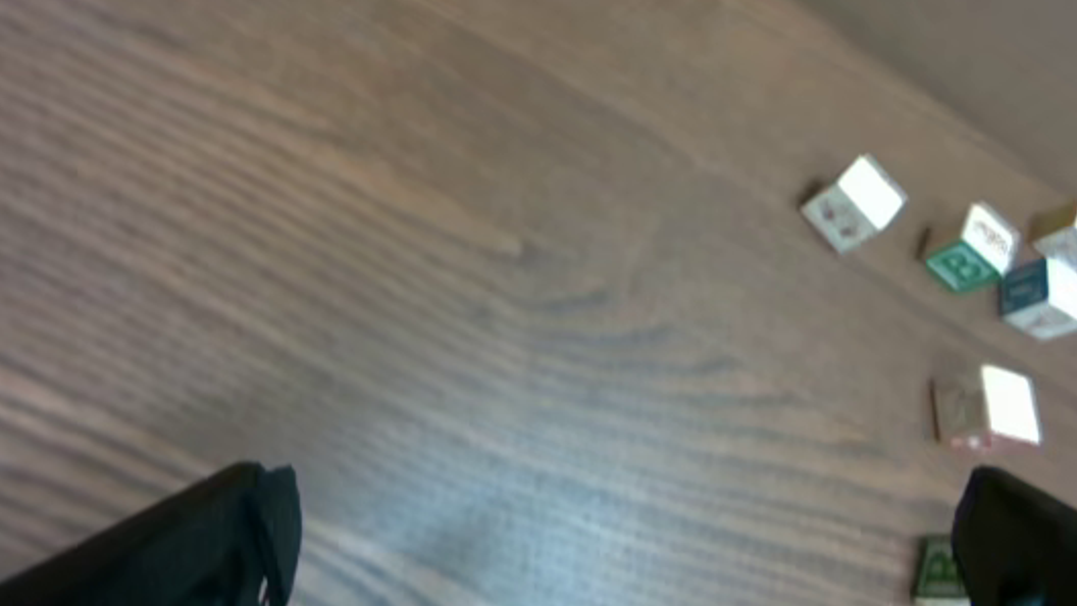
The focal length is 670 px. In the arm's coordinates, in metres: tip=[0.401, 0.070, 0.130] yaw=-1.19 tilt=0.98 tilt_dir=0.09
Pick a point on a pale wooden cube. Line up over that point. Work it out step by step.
Pale wooden cube: at (851, 213)
Going straight down, the gripper lands at: (425, 554)
Offset right in the image ≈ 0.179 m
Offset up in the image ≈ 0.156 m
Image right, in the arm's axes = (cos(yaw), sin(yaw)) = (cos(-1.19), sin(-1.19)) = (0.372, -0.928)
Image up, in the arm's axes = (-sin(yaw), cos(yaw)) = (0.928, 0.372)
Move = offset right × image right + offset up × image up = 0.179 × (0.372, -0.928) + 0.156 × (0.928, 0.372) = (0.211, -0.108) m
Target = tip + move = (0.401, 0.070) + (0.211, -0.108) = (0.612, -0.038) m
Distance to move = √(0.211² + (-0.108)²) = 0.237 m
Lined up already (within 0.02 m)? 0.237 ≥ 0.02, so no
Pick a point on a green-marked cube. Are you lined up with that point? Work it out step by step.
Green-marked cube: at (969, 249)
Going straight down, the gripper lands at: (425, 554)
Offset right in the image ≈ 0.250 m
Offset up in the image ≈ 0.149 m
Image right, in the arm's axes = (cos(yaw), sin(yaw)) = (cos(-1.19), sin(-1.19)) = (0.372, -0.928)
Image up, in the arm's axes = (-sin(yaw), cos(yaw)) = (0.928, 0.372)
Move = offset right × image right + offset up × image up = 0.250 × (0.372, -0.928) + 0.149 × (0.928, 0.372) = (0.231, -0.177) m
Target = tip + move = (0.401, 0.070) + (0.231, -0.177) = (0.632, -0.107) m
Distance to move = √(0.231² + (-0.177)²) = 0.291 m
Lined up (within 0.02 m)? 0.291 ≥ 0.02, so no
